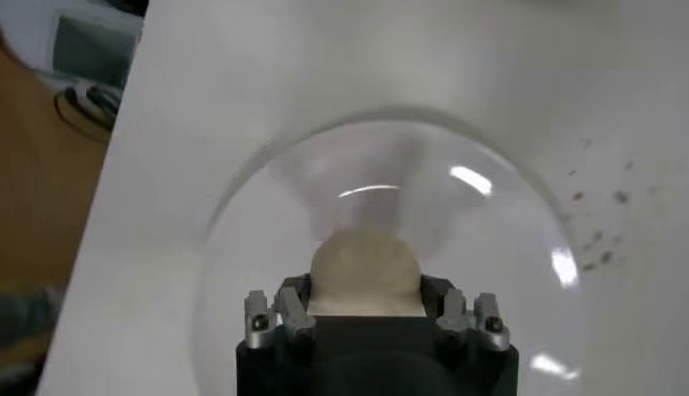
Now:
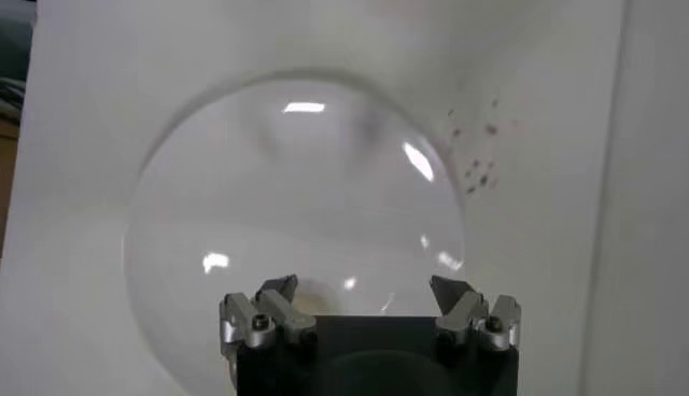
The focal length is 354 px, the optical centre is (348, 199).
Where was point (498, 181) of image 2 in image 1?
[626, 258]
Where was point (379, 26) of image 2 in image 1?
[496, 68]
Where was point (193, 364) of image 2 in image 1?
out of view
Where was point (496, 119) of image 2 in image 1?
[629, 186]
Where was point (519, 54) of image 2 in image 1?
[664, 108]
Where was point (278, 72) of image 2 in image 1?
[377, 113]
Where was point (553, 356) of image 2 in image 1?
out of view
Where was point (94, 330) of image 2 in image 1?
[148, 382]
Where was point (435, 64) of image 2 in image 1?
[558, 114]
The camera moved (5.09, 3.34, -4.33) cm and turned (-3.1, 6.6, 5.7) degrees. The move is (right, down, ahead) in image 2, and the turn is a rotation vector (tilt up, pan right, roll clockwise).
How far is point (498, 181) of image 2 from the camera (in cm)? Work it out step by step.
Match in image 1: (626, 258)
Lens distortion: small
With the camera's turn undone = (626, 258) rotated by (3.1, -6.6, -5.7) degrees = (567, 211)
Parallax in x = 567 - 498 = 69 px
Pixels from centre = 567 - 348 = 219 px
Depth = (focal length * move right - pixels from centre * move ahead) / parallax = (354 * 5.09 - 219 * (-4.33)) / 69 = (1801.86 - (-948.27)) / 69 = 2750.13 / 69 = 39.9 cm
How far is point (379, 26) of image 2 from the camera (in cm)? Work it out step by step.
Match in image 1: (496, 68)
Lens distortion: small
With the camera's turn undone = (496, 68) rotated by (3.1, -6.6, -5.7) degrees = (439, 39)
Parallax in x = 439 - 379 = 60 px
Pixels from centre = 439 - 348 = 91 px
Depth = (focal length * move right - pixels from centre * move ahead) / parallax = (354 * 5.09 - 91 * (-4.33)) / 60 = (1801.86 - (-394.03)) / 60 = 2195.89 / 60 = 36.6 cm
